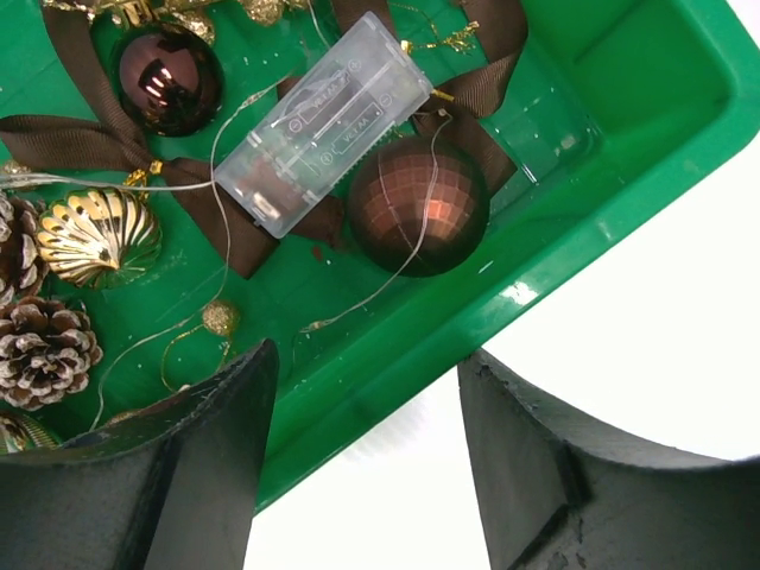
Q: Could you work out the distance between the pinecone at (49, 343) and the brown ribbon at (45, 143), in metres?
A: Approximately 0.076m
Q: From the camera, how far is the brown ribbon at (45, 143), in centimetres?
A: Approximately 17.5cm
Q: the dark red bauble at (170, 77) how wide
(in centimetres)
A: Approximately 3.6cm
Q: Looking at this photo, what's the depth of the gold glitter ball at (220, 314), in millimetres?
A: Approximately 183mm
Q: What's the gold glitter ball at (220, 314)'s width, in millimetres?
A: Approximately 14mm
